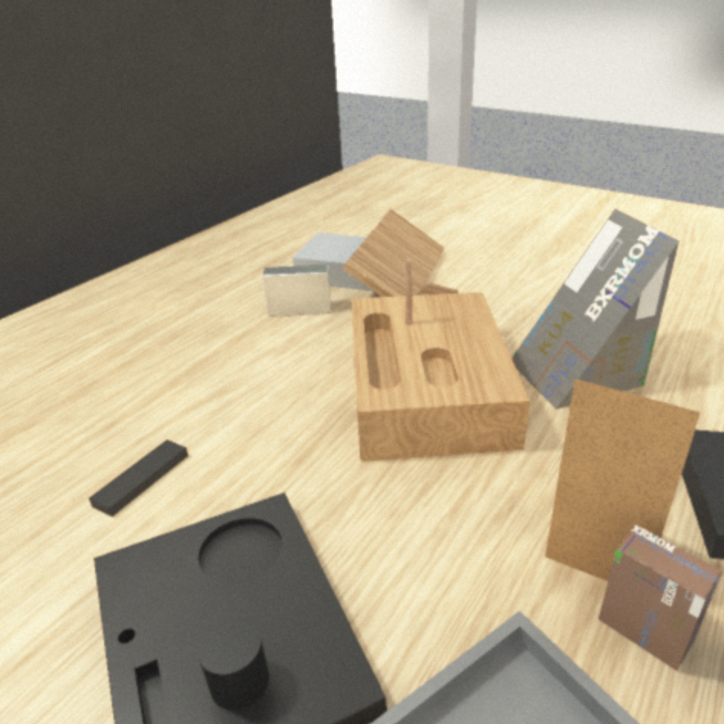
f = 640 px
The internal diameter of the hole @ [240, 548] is 47mm.
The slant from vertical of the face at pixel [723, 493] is 90 deg.
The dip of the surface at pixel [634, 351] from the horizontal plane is 90 deg.
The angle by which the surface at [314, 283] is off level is 90 deg.
